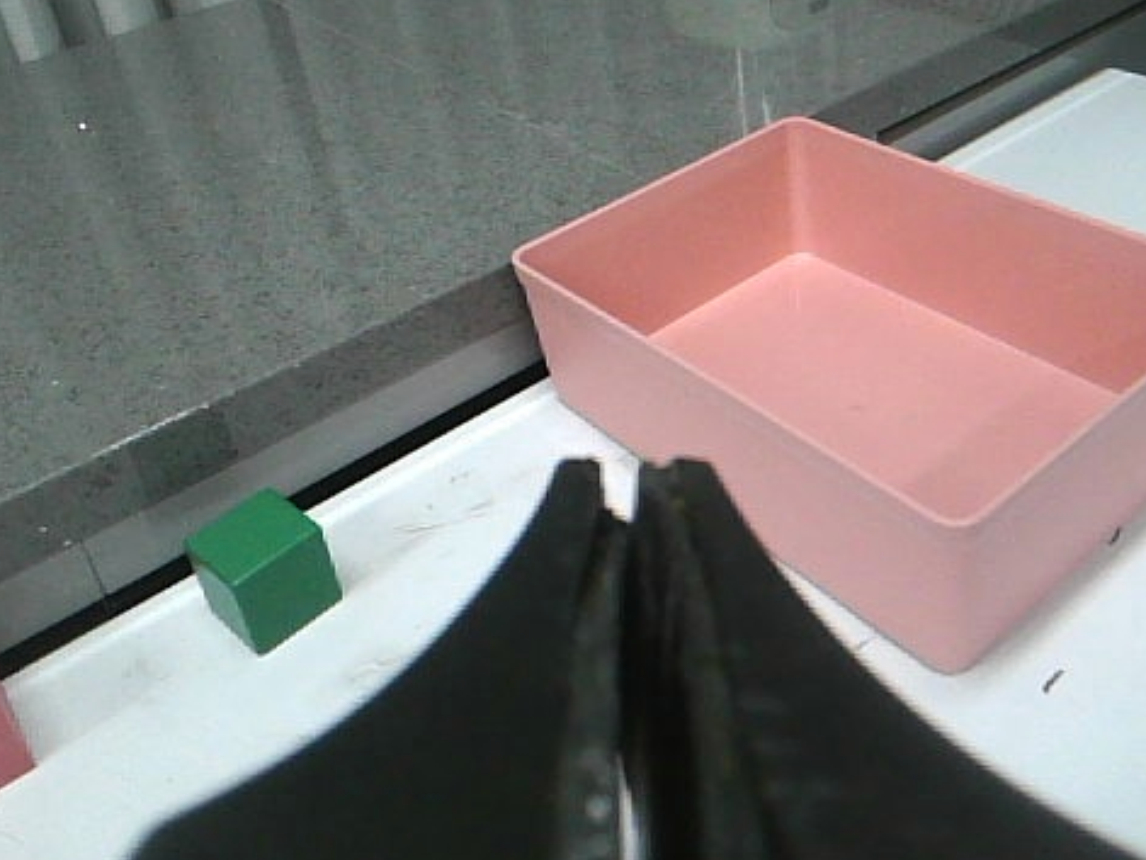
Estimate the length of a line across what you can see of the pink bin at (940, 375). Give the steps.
True size ≈ 32.1 cm
Opposite edges: (673, 174), (1139, 504)
Size in the image = √((1139 - 673)² + (504 - 174)²) = 571 px
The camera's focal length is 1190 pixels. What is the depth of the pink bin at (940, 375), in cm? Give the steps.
Distance from the camera = focal length · true size / size in the image = 1190 · 32.1 / 571 = 66.9 cm
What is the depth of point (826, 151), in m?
0.778
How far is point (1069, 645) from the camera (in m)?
0.531
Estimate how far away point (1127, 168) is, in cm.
88.9
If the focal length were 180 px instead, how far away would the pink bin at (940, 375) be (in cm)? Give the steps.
Distance from the camera = focal length · true size / size in the image = 180 · 32.1 / 571 = 10.1 cm
